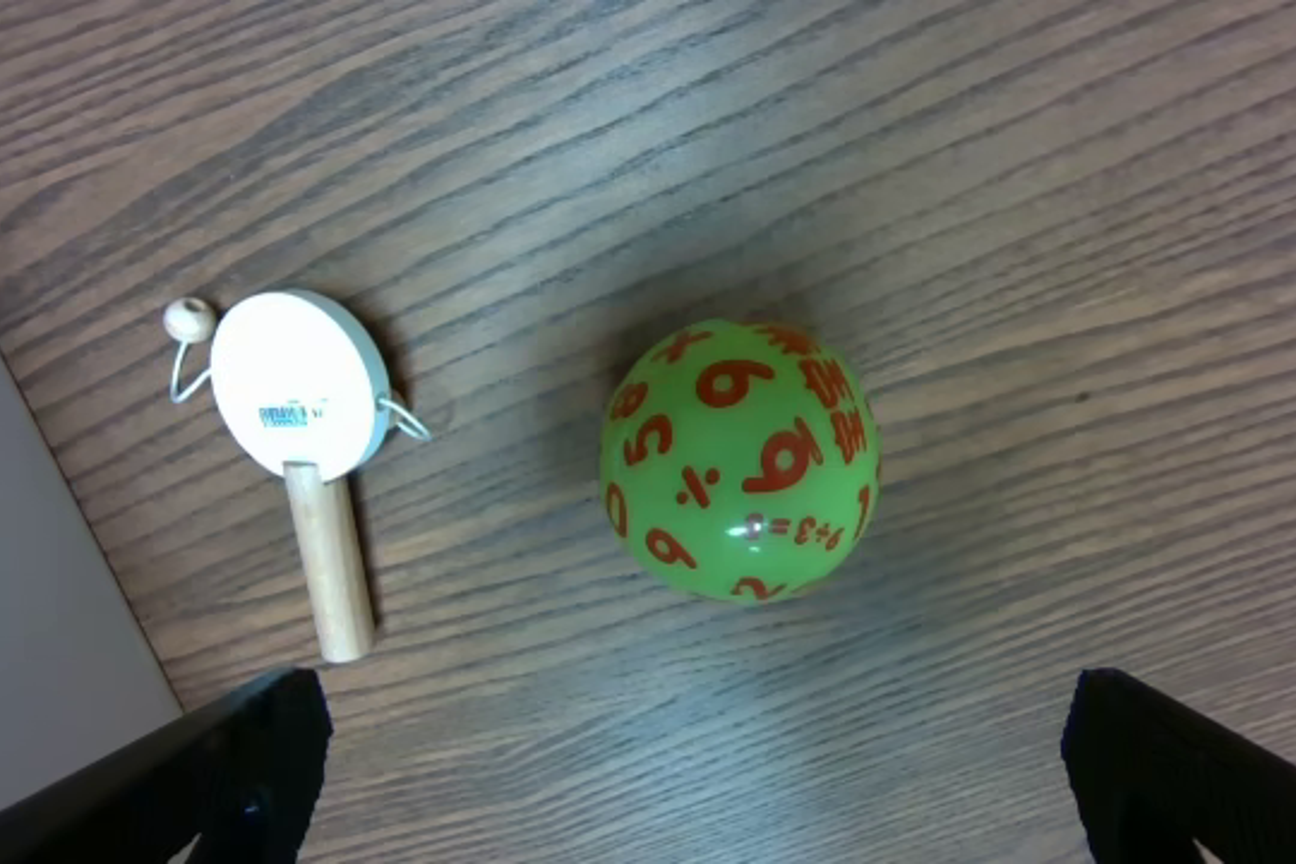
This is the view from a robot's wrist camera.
Question: For this photo, is the green numbered ball at pixel x=742, y=430 or the wooden handle at pixel x=320, y=500 closer to the camera?
Answer: The green numbered ball.

Question: Verify: width of the green numbered ball at pixel x=742, y=430 > 3 cm? Reply YES or NO.
Answer: YES.

Question: Find the distance between the wooden handle at pixel x=320, y=500 and the green numbered ball at pixel x=742, y=430. Report lengths in cm.
Answer: About 12.2 cm.

